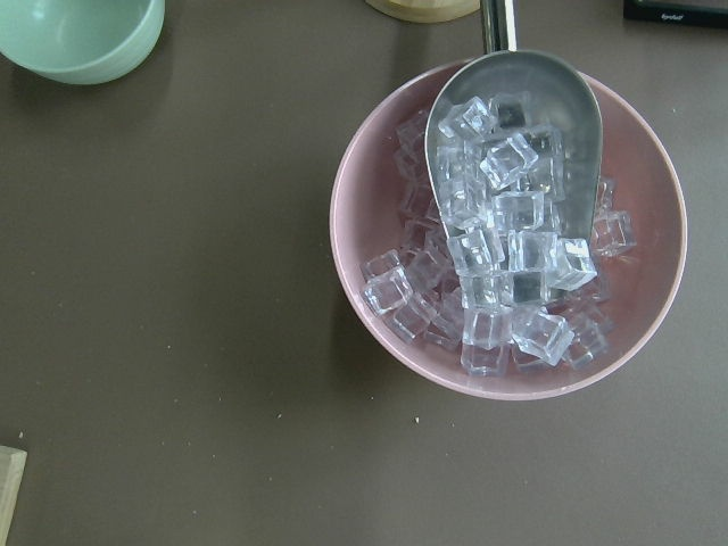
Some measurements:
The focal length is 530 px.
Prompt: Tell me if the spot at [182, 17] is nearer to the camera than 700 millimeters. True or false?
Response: true

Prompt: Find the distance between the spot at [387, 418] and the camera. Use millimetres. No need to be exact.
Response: around 375 millimeters

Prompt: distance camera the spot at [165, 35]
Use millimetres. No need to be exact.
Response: around 437 millimeters

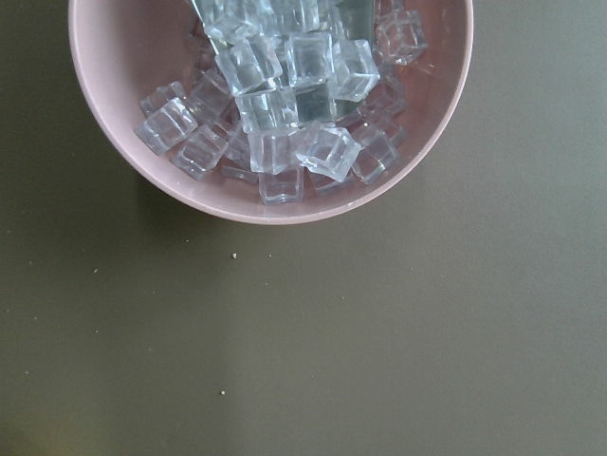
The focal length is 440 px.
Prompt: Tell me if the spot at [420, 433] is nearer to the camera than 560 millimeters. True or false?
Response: true

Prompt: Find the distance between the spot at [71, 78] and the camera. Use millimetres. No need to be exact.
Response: around 308 millimeters

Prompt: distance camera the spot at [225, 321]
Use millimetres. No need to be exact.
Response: around 318 millimeters

